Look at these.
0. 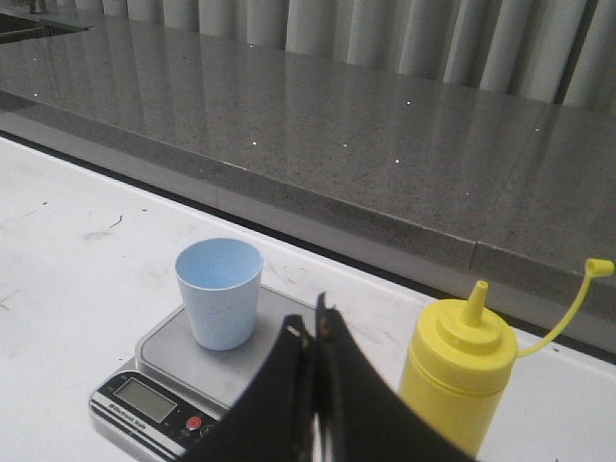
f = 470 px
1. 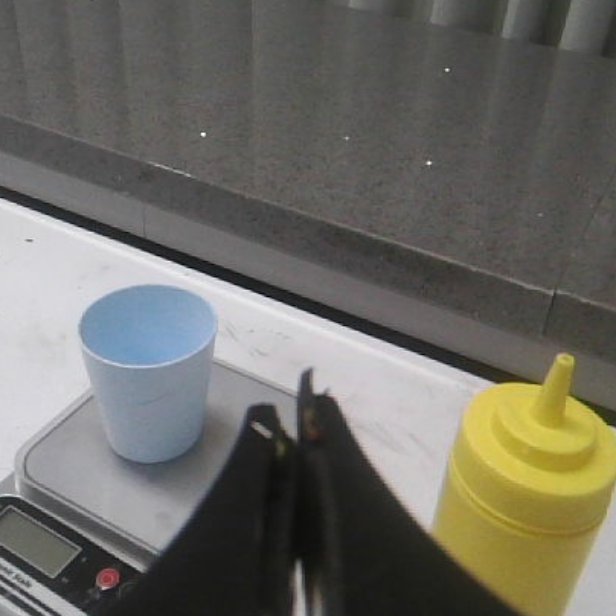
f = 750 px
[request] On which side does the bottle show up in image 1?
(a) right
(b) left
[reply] a
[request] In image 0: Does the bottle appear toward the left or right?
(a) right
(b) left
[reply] a
